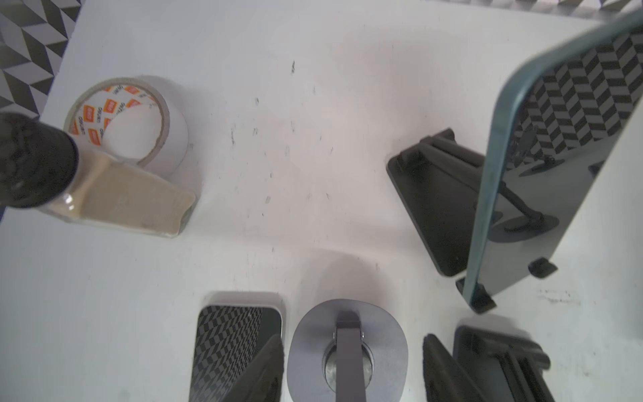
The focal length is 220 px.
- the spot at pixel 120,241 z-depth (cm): 20.9
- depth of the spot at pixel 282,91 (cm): 23.5
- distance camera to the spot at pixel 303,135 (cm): 22.7
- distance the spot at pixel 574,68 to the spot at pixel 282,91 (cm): 22.9
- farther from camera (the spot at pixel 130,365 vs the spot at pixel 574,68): spot at pixel 130,365
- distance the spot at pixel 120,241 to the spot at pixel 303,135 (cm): 19.5
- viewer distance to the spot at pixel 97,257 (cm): 20.7
